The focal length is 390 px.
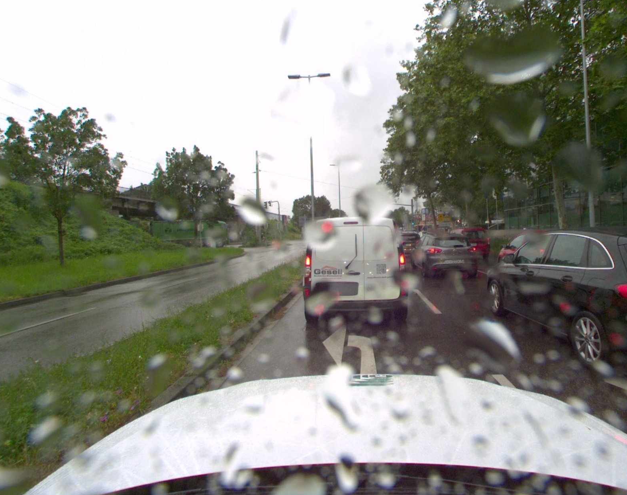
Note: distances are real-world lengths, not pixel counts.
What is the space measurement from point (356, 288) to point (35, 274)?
16.7m

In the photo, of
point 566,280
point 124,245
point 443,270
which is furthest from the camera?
point 124,245

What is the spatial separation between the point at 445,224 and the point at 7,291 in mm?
38033

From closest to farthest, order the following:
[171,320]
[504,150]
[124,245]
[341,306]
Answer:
[341,306]
[171,320]
[504,150]
[124,245]

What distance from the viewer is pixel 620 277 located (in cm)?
350

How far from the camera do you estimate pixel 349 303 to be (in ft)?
20.0

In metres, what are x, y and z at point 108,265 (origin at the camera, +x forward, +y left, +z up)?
(20.88, 10.12, -0.84)

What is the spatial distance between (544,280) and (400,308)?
6.88 feet

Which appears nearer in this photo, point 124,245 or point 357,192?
point 357,192

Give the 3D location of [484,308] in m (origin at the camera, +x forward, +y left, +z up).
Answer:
(11.15, -5.17, -1.79)

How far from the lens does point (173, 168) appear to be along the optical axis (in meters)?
32.1

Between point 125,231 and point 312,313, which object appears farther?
point 125,231

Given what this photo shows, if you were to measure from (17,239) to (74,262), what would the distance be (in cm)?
440

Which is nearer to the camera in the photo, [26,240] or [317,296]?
[317,296]

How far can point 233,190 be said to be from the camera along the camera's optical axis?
1372 inches

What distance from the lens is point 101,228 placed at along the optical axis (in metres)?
31.6

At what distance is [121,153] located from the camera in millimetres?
20595

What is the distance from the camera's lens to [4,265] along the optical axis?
755 inches

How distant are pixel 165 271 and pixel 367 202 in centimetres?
1610

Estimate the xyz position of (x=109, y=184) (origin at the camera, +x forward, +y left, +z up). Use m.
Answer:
(21.49, 10.50, 3.31)

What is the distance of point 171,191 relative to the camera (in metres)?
32.7

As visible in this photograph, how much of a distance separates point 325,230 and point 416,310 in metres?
1.90

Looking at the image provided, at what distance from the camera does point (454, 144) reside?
19107 millimetres
